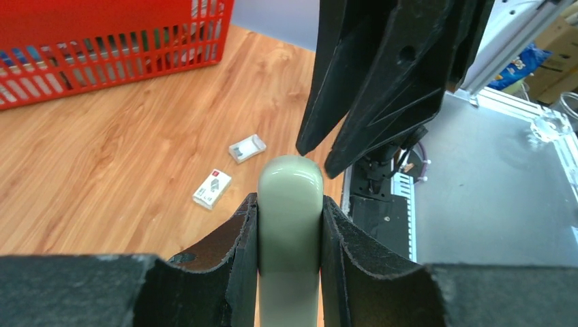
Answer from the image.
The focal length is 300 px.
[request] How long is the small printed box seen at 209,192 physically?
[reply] 0.057 m
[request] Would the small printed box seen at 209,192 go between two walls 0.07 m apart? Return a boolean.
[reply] true
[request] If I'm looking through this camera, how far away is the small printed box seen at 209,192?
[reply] 0.420 m
